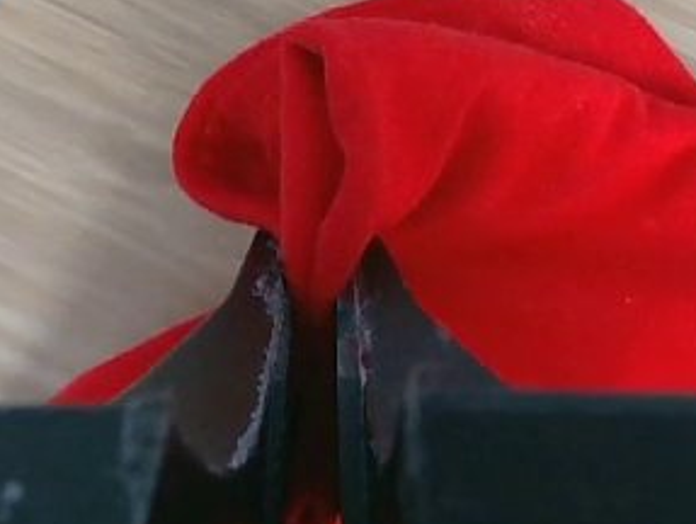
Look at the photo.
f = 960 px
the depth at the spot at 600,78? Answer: 15.0 centimetres.
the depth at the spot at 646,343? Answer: 16.0 centimetres.
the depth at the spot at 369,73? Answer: 13.5 centimetres.
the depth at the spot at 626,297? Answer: 15.9 centimetres.
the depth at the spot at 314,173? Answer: 13.1 centimetres.
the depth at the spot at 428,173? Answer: 13.9 centimetres.
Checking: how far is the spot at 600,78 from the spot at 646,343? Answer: 4.4 centimetres.
